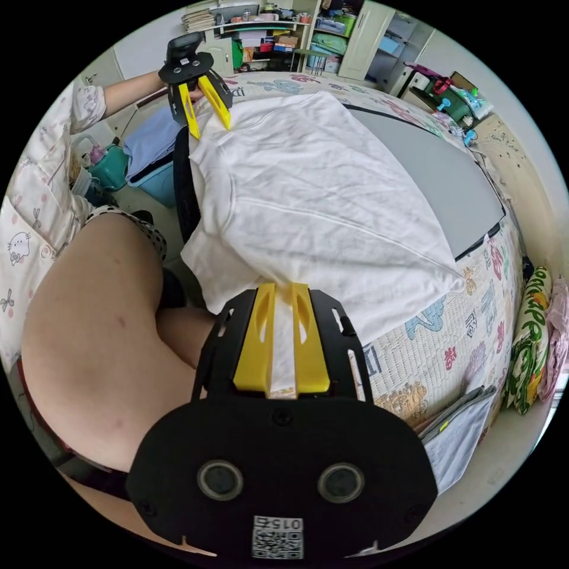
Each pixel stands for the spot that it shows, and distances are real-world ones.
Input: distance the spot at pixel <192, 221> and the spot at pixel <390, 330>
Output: Somewhere around 0.489m.
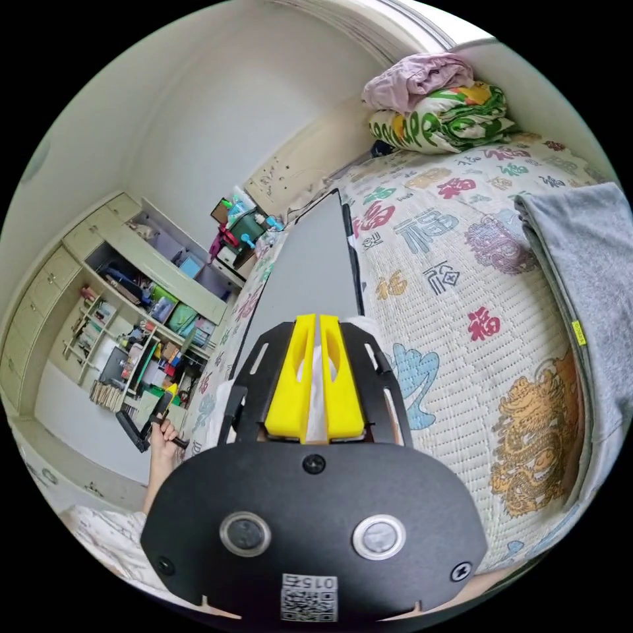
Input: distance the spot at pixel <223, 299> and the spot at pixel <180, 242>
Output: Somewhere around 1.603m.
